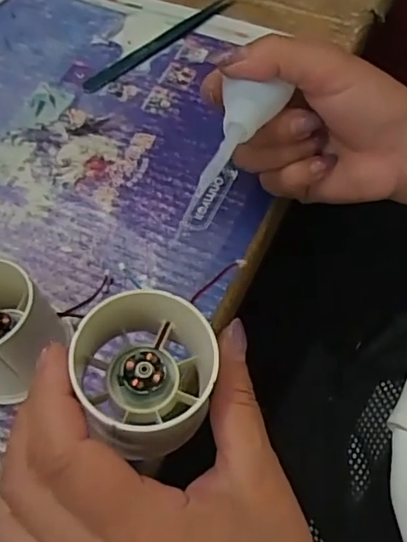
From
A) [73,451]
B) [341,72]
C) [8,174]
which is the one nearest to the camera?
[73,451]

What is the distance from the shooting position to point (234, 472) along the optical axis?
7.95 inches

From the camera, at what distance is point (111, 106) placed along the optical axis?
1.240 feet

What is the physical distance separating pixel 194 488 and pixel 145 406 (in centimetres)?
3.8

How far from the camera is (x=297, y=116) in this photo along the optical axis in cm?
27.7

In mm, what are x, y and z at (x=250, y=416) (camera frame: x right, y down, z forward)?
(18, 55, 212)

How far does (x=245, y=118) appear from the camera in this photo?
0.834 ft

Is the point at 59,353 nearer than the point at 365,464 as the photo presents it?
Yes

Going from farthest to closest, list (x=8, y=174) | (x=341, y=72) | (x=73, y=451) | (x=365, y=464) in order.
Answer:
1. (x=8, y=174)
2. (x=365, y=464)
3. (x=341, y=72)
4. (x=73, y=451)

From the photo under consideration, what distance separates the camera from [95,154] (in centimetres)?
36.0

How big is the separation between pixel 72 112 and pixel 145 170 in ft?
0.228

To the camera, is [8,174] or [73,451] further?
[8,174]

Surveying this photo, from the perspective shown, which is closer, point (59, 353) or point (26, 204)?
point (59, 353)

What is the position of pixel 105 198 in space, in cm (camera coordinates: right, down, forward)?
(-5.7, -4.3, 34.4)

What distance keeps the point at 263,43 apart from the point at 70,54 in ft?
0.627

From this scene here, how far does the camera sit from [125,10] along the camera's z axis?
1.383 feet

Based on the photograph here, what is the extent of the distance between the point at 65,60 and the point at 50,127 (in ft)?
0.187

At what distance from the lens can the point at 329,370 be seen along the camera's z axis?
36.3cm

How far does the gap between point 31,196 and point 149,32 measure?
5.92 inches

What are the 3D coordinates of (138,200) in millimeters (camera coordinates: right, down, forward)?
(-37, -42, 341)

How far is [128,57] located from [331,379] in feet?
0.848

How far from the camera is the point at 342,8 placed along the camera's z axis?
39.9 centimetres

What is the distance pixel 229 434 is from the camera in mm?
210
